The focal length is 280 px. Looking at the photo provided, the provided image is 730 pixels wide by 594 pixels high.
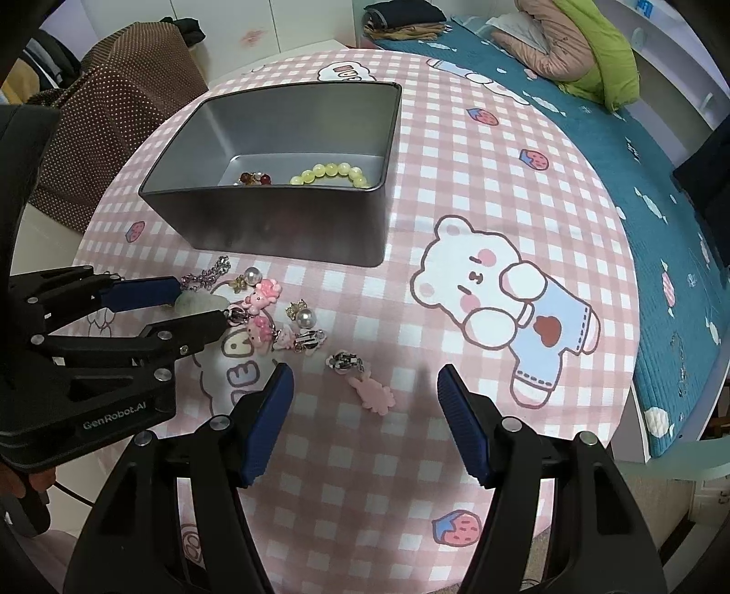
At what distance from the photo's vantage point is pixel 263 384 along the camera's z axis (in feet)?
0.480

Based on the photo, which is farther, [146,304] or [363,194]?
[146,304]

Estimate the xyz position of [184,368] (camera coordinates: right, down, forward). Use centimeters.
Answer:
(-11.6, 4.6, 15.1)

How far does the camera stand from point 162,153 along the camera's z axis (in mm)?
126

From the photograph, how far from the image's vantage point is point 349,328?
0.155 metres

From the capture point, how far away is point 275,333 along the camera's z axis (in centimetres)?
15.5

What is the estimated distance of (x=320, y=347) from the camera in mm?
152

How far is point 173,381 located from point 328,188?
0.092 meters

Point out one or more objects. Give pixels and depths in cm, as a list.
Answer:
- pink flower-shaped clip earring (370, 389): 14.3 cm

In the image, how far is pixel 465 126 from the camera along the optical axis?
0.207m

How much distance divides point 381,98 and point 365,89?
12 mm

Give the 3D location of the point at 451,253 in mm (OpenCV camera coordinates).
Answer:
(53, -27, 166)

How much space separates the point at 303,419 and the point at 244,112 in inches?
8.18

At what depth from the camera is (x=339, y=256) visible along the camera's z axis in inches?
6.20

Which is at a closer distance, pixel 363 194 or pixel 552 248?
pixel 363 194

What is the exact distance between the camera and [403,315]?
0.510ft

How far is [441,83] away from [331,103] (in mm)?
172
